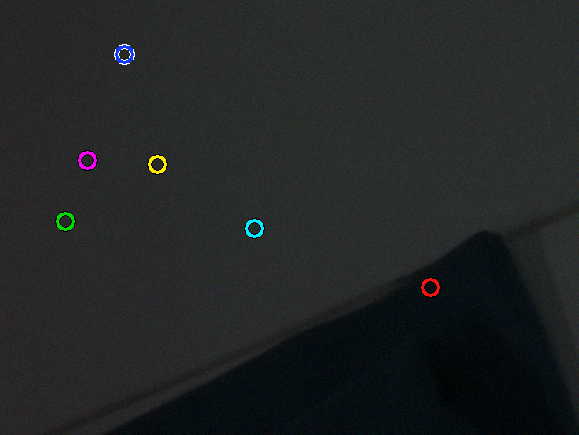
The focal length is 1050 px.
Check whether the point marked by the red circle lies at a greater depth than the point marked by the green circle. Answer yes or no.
No

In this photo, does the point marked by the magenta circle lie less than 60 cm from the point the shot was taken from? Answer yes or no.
Yes

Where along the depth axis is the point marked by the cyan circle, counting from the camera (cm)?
36.3 cm

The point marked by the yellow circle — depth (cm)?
41.1 cm

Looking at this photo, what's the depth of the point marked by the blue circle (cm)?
46.2 cm

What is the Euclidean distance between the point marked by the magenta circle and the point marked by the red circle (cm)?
18.8 cm

